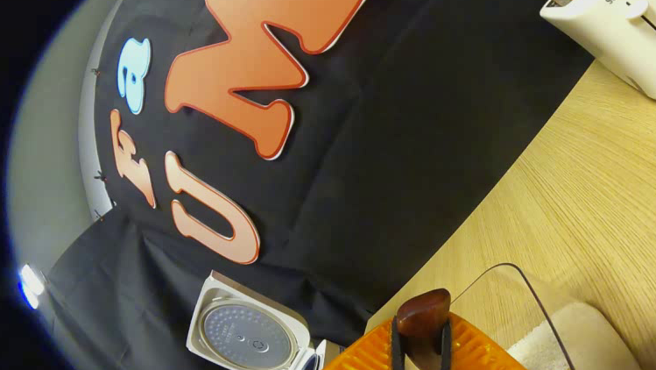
(1) What's farther from the viewpoint: pixel (525, 200) or the dark wooden spoon at (422, 317)? Answer in a sentence.
Solution: Of the pair pixel (525, 200) and the dark wooden spoon at (422, 317), the one farther out is pixel (525, 200).
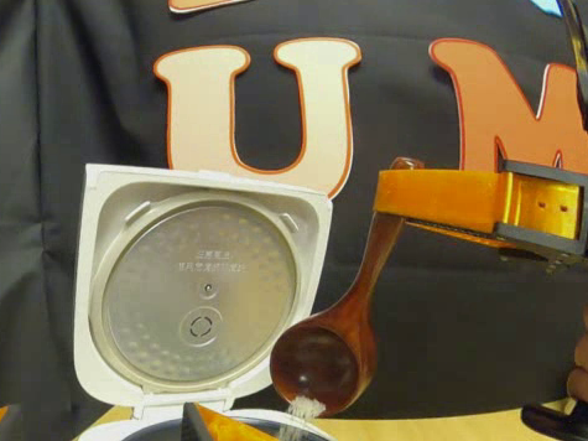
(2) What's farther from the viewpoint: pixel (196, 343) or pixel (115, 21)? Answer in a sentence.
Solution: Of the pair pixel (196, 343) and pixel (115, 21), the one farther out is pixel (115, 21).
